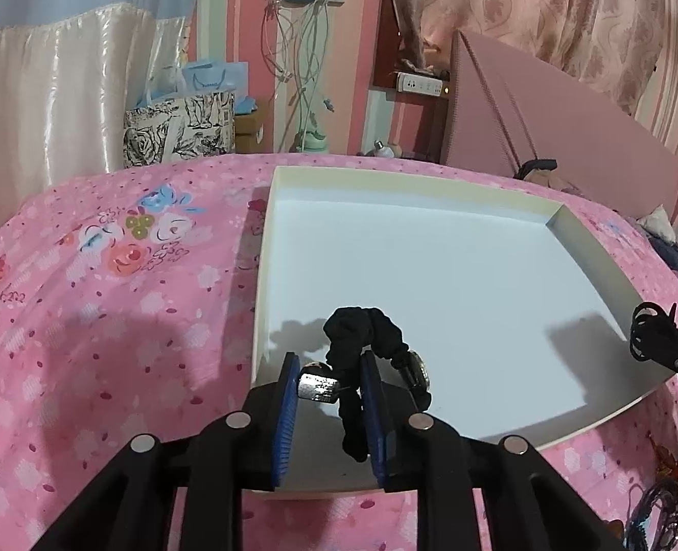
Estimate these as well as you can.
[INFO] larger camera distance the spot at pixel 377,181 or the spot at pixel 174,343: the spot at pixel 377,181
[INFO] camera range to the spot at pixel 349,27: 710 mm
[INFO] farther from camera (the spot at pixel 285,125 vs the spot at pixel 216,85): the spot at pixel 285,125
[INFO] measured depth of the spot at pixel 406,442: 71 mm
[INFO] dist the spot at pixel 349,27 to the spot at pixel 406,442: 997 mm
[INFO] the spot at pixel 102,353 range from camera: 137 mm
